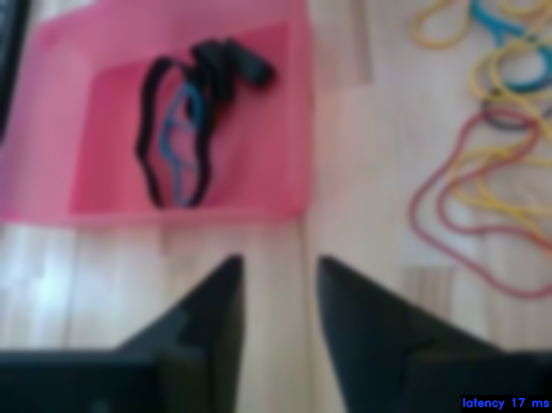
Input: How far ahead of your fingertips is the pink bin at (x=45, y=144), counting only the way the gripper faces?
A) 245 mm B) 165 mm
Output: A
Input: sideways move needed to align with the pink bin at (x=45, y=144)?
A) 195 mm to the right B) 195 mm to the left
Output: B
